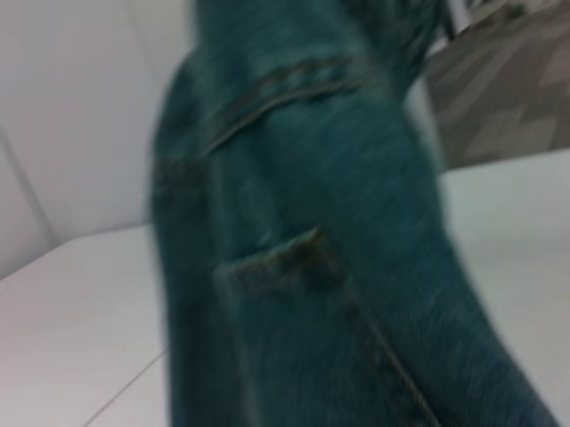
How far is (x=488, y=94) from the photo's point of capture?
12.756 ft

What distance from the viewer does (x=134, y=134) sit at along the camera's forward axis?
2.918 ft

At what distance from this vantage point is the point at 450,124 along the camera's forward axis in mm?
3583

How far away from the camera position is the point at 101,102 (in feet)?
2.934

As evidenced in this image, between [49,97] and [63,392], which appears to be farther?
[49,97]

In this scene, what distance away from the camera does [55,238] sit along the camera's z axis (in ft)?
3.597

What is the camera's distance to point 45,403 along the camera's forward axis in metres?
0.461

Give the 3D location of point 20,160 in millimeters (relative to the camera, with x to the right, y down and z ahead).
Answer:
(-497, -107, 1051)

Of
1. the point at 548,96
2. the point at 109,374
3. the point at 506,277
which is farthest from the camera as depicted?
the point at 548,96

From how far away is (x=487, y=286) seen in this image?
37.9 cm

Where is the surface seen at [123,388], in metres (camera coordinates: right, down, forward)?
(-0.124, 0.138, 0.437)

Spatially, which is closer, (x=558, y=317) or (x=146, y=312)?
(x=558, y=317)

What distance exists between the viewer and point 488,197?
51.9cm

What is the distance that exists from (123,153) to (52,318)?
341 mm

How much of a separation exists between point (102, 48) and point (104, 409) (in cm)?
60.5

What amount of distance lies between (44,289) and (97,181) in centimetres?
24.4

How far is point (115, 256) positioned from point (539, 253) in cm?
62.4

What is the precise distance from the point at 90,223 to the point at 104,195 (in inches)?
3.43

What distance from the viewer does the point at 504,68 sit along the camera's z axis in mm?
4443

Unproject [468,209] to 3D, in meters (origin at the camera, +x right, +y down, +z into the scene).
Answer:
(0.177, -0.006, 0.510)

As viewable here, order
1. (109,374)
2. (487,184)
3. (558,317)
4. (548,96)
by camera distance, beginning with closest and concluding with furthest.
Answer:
(558,317) < (109,374) < (487,184) < (548,96)

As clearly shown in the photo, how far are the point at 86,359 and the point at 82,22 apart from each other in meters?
0.554

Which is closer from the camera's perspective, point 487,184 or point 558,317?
point 558,317
